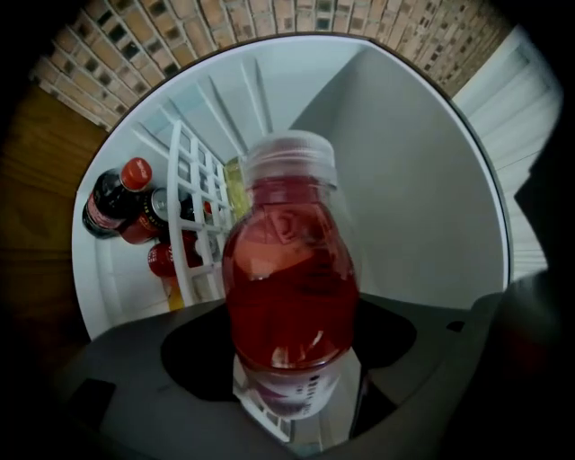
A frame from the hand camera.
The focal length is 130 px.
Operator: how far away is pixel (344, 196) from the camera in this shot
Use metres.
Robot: About 0.237 m.
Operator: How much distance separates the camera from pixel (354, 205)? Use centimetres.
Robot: 21.8 cm from the camera.
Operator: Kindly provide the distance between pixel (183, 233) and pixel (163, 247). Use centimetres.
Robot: 4.2 cm or so.
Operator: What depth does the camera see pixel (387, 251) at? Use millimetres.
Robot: 169 mm.
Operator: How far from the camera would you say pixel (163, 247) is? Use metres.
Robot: 0.175 m, roughly.
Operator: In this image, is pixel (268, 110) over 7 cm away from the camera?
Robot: Yes.
